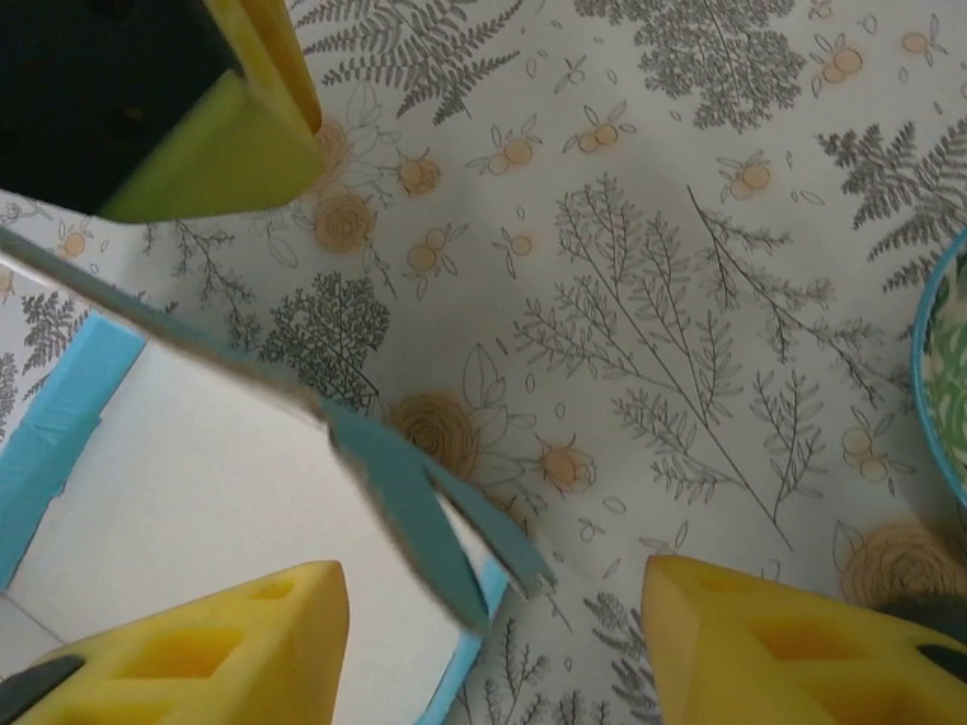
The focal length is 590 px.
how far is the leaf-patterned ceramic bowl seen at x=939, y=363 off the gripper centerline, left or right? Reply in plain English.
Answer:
Centering the tool tip on the leaf-patterned ceramic bowl seen at x=939, y=363 calls for a sideways translation of 14.0 cm to the right.
